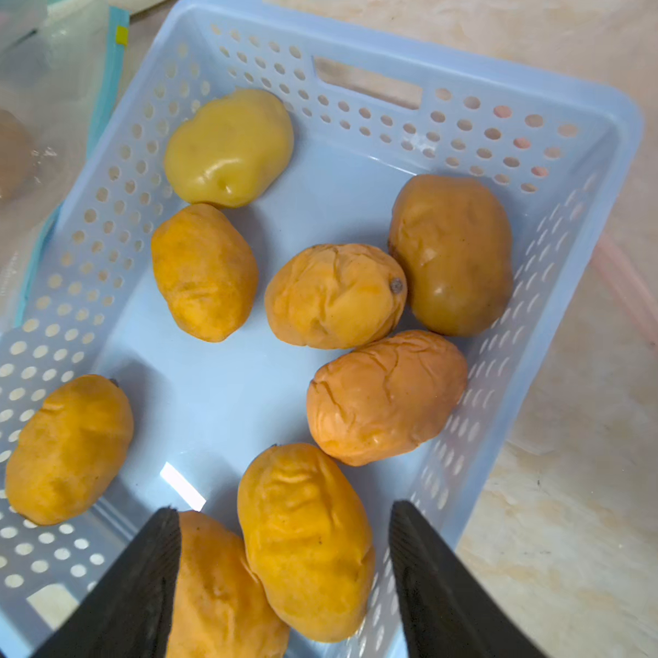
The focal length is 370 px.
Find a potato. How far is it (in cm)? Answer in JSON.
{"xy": [383, 393], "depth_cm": 18.1}
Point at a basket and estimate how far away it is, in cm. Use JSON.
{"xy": [397, 108], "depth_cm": 21.0}
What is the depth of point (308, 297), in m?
0.194
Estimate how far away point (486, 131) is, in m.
0.187
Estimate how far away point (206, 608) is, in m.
0.183
